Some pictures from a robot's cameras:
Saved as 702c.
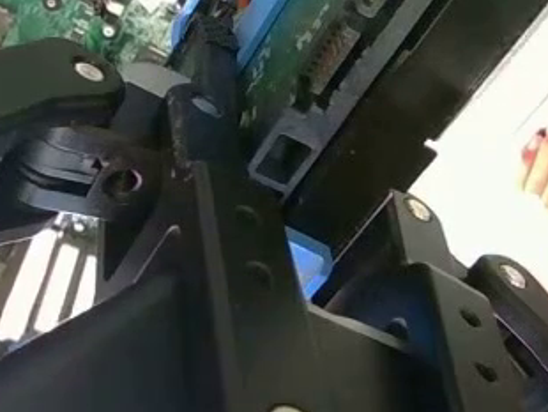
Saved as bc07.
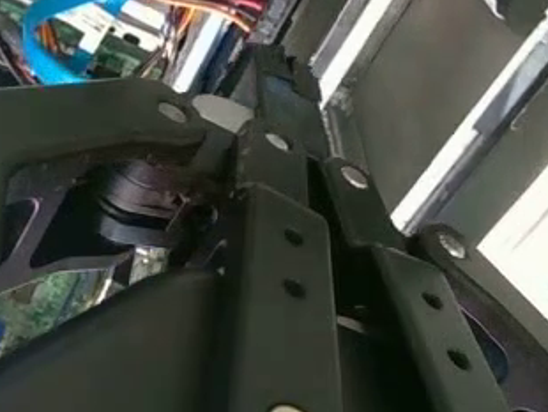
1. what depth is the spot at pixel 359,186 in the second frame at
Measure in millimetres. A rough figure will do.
131 mm.
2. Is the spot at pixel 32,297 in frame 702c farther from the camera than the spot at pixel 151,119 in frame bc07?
Yes.
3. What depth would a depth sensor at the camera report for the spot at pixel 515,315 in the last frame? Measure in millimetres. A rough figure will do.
111 mm.
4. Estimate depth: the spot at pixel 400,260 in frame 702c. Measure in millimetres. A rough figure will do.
110 mm.
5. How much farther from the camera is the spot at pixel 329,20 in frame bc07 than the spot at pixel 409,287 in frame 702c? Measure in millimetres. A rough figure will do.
100 mm.
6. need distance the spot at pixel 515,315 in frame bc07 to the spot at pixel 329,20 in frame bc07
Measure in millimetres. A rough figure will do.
118 mm.
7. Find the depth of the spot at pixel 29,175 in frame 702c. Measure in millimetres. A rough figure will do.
99 mm.
